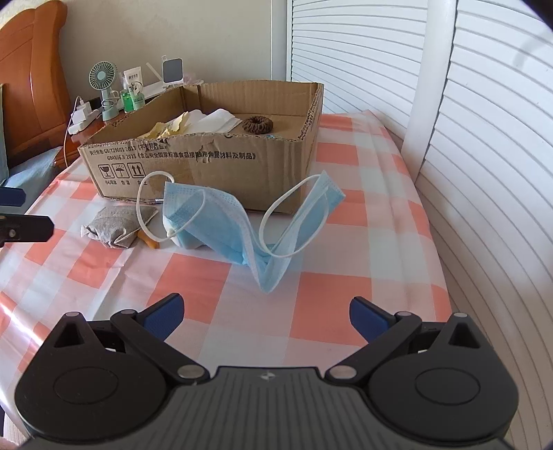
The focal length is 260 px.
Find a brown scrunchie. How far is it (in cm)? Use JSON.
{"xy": [258, 125], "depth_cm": 32.9}
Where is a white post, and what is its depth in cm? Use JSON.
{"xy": [429, 87], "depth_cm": 25.2}
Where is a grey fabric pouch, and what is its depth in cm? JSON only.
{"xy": [114, 228], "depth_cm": 20.9}
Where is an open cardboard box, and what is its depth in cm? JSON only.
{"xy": [214, 166], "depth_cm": 21.2}
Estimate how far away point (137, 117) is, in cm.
31.0
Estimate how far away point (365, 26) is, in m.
0.368
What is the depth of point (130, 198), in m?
0.266
